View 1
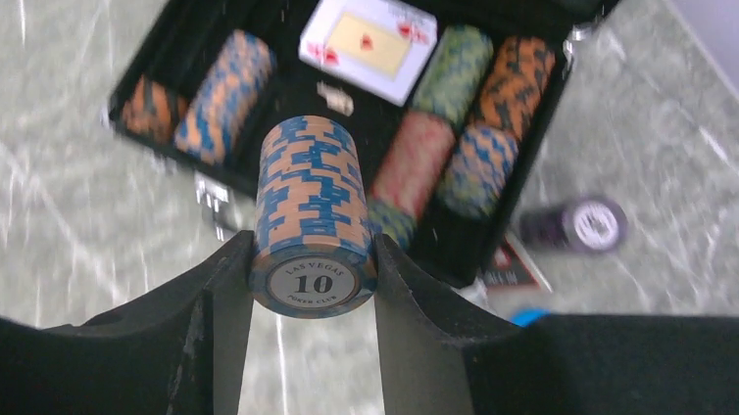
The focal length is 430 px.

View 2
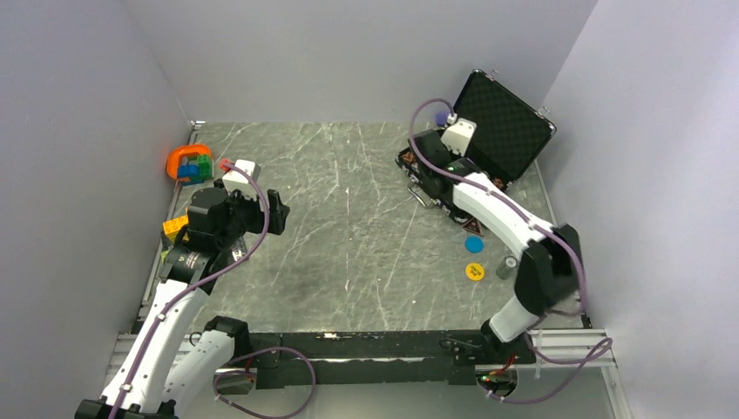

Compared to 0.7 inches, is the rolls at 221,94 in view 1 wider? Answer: yes
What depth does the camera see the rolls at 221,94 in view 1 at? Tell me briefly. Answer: Measured from the camera, the rolls at 221,94 in view 1 is 11.8 inches away.
